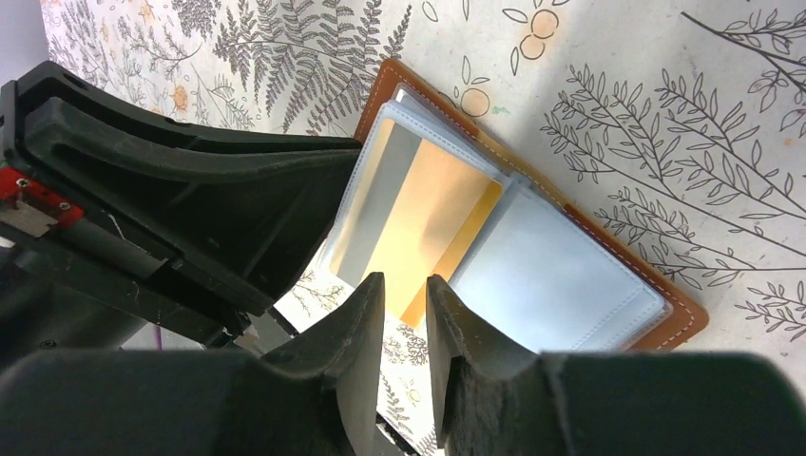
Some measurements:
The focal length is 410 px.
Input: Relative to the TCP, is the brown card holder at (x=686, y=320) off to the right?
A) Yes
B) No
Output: A
